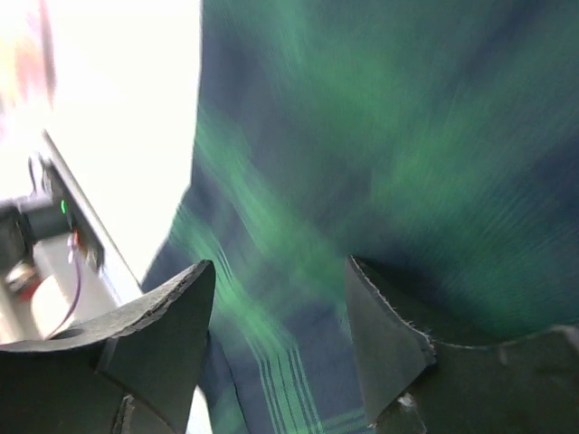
**Distance of pixel (375, 288) from the lens (centimeters)?**
10.4 cm

**how far between pixel (23, 212) and pixel (216, 354)
Use centimeters.**
39.6 cm

**Work out which of pixel (206, 272) and pixel (368, 381) is closer to the camera.**
pixel (368, 381)

**What's the depth to pixel (90, 418) (centimeters)?**
6.2 cm

**Would you say pixel (23, 212) sits under 20 cm away from the camera?**
no

